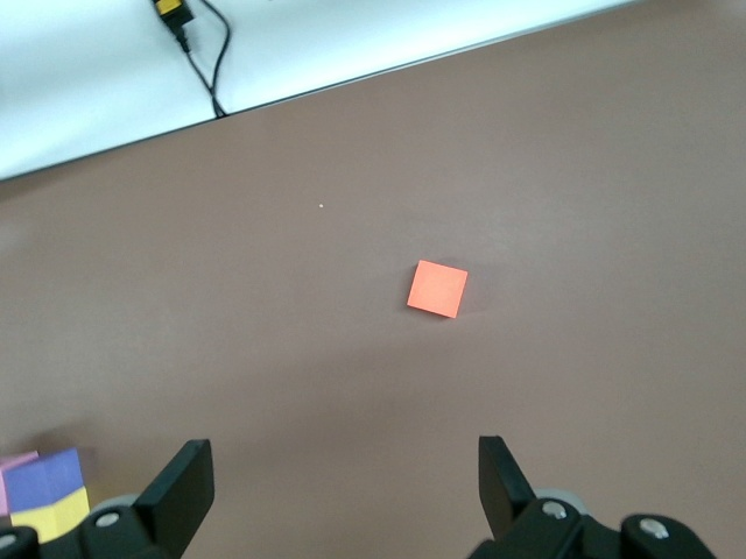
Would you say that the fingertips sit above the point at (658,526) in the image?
yes
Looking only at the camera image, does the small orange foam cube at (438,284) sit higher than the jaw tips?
yes
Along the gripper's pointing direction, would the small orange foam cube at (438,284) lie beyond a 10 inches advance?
yes
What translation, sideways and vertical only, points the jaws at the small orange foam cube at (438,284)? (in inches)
right by 3.7 / up by 0.4
